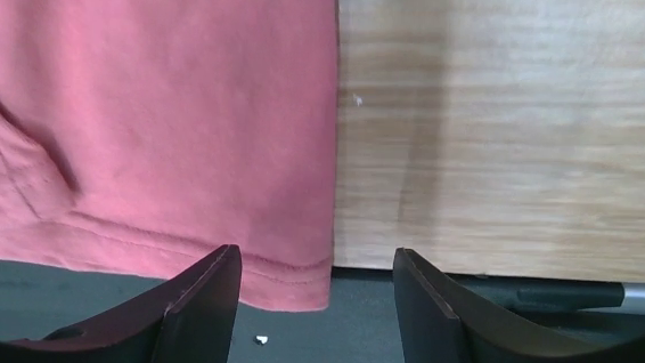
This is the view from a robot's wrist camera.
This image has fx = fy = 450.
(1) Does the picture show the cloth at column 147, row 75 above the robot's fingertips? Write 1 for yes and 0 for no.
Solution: 1
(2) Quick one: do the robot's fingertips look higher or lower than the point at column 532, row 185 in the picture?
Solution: lower
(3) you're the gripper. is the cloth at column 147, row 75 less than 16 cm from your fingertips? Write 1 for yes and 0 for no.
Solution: 1
